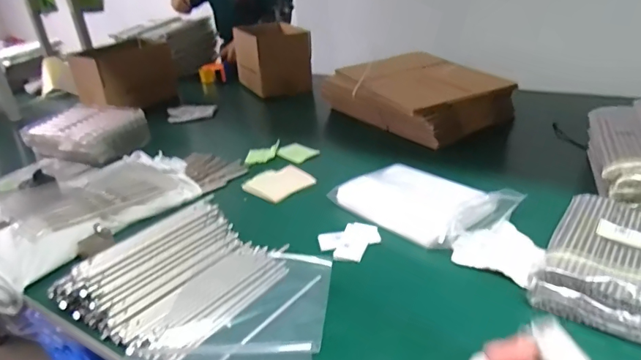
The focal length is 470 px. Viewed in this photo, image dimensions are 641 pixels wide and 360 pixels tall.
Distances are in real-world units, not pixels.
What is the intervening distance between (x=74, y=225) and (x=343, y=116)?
691 mm

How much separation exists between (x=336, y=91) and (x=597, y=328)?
2.539ft

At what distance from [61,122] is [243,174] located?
470 millimetres

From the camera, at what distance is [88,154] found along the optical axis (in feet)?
3.481

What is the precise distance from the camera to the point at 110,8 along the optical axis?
1.594 metres

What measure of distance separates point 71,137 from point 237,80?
1.998ft

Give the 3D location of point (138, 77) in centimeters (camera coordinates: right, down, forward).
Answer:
(-55.8, -31.3, 142.8)

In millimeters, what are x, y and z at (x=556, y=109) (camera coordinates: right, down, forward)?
(534, -160, 1052)

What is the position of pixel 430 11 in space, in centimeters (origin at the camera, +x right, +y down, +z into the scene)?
(45.6, -69.8, 192.6)

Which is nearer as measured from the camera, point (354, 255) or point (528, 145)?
point (354, 255)

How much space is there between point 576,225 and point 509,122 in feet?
1.753

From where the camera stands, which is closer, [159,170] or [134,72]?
[159,170]

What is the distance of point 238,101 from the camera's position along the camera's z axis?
1.529 metres

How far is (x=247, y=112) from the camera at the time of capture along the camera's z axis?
1.486m

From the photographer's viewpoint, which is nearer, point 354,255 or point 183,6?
point 354,255

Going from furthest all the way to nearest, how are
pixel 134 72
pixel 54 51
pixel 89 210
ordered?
pixel 54 51 → pixel 134 72 → pixel 89 210

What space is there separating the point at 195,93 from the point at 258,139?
13.62 inches

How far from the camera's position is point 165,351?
1.834 feet

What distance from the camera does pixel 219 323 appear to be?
23.50 inches

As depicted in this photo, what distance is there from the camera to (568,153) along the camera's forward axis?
103.7 centimetres

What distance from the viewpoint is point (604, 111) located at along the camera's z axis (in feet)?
2.834

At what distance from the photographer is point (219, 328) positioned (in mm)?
590

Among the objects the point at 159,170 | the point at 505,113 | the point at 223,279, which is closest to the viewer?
the point at 223,279
